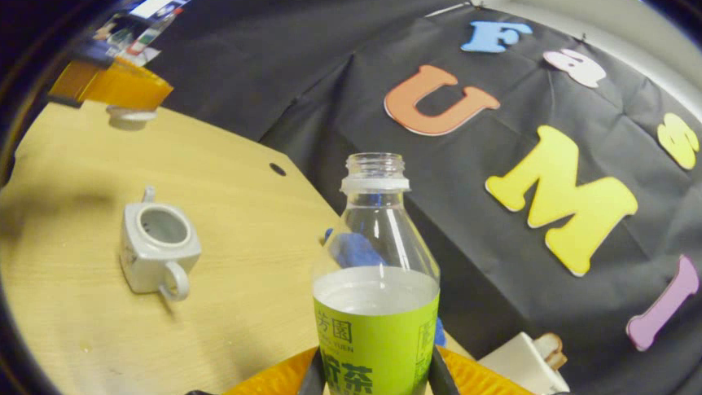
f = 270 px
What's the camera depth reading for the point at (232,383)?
Approximately 14.7 centimeters.
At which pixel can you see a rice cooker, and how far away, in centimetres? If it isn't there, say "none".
none
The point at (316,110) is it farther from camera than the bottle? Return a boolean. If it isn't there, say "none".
True
